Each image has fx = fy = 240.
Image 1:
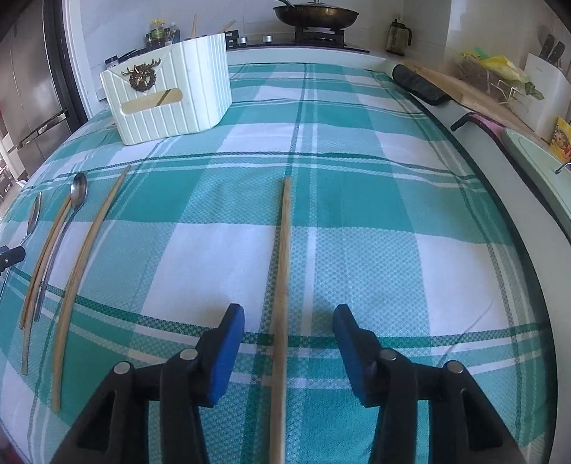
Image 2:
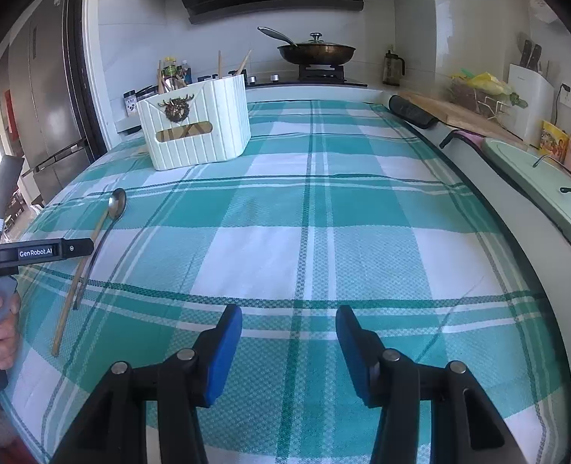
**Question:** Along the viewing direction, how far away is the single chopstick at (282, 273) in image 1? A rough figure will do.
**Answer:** 0.14 m

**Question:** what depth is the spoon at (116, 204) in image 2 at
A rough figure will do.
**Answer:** 0.25 m

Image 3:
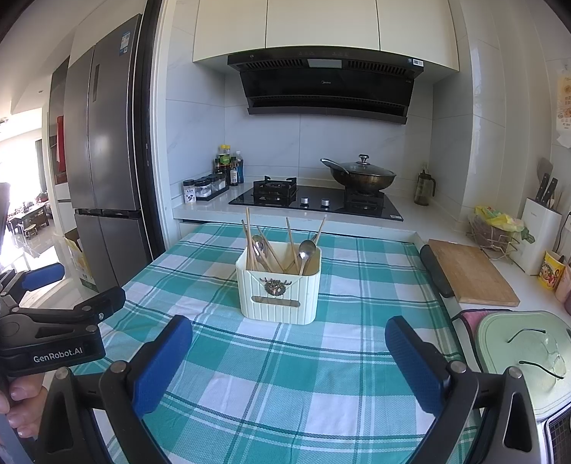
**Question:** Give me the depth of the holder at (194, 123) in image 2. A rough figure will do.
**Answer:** 0.29 m

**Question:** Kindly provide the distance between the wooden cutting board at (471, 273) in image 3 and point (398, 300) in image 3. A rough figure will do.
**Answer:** 0.23 m

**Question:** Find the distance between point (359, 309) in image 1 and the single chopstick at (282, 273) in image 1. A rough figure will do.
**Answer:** 0.05 m

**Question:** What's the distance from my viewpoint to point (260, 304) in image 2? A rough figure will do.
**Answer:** 0.15 m

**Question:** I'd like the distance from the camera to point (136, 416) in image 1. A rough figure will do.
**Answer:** 0.04 m

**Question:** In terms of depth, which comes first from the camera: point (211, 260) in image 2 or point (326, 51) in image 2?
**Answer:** point (211, 260) in image 2

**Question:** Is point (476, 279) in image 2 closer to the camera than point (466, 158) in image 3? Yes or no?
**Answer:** yes

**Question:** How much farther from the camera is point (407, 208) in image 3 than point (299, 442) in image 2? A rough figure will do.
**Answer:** 0.98 m

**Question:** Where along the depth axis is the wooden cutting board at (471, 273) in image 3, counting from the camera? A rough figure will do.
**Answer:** 0.47 m

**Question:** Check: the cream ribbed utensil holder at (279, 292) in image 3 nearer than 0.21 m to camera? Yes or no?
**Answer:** no

